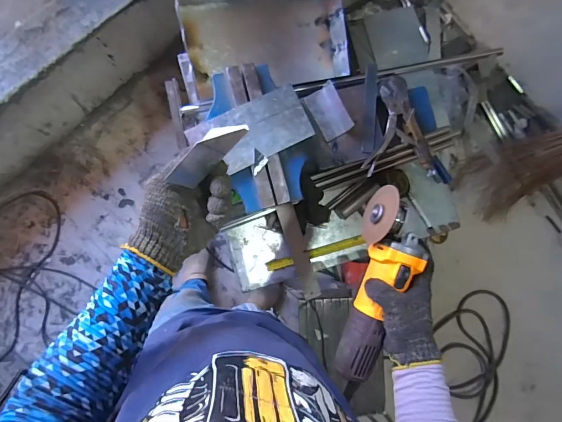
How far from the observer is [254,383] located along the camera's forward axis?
1.120 ft

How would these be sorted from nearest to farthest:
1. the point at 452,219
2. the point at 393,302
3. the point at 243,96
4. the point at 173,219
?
the point at 173,219, the point at 393,302, the point at 243,96, the point at 452,219

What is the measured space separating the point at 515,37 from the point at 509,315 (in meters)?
1.186

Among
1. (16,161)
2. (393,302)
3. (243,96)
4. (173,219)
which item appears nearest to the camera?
(173,219)

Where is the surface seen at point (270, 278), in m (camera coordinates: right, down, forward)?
(-0.028, 0.163, 0.834)

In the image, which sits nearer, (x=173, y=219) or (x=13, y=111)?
(x=173, y=219)

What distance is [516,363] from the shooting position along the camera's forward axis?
60.08 inches

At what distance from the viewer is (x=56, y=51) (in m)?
0.927

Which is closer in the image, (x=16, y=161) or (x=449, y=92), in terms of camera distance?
(x=16, y=161)

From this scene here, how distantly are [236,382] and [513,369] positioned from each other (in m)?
1.661

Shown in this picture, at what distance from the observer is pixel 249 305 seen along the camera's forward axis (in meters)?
0.651

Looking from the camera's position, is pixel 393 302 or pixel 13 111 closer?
pixel 393 302

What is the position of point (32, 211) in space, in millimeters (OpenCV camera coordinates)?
(-909, 3, 1217)

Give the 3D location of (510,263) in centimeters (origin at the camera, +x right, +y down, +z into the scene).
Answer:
(99.6, 22.8, 155.6)

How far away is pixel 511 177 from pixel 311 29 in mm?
1148

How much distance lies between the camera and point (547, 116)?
1.581 meters

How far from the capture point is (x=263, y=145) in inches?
23.59

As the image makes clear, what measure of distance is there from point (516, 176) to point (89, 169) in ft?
5.659

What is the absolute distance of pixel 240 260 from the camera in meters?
0.834

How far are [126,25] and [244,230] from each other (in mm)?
751

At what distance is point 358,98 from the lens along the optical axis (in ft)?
2.329

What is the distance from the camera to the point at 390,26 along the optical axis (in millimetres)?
1051

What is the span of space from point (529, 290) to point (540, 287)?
0.226 feet
